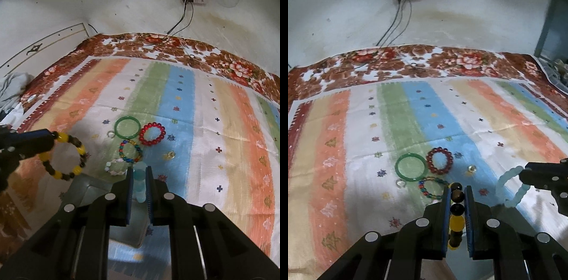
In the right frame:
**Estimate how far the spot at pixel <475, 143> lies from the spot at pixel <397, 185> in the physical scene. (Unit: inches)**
9.4in.

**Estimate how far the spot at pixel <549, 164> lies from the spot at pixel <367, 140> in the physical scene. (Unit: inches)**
16.0in.

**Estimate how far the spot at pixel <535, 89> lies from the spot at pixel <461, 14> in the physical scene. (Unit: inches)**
28.9in.

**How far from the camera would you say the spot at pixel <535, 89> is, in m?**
0.876m.

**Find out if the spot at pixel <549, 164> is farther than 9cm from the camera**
Yes.

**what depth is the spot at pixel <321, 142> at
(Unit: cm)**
40.7cm.

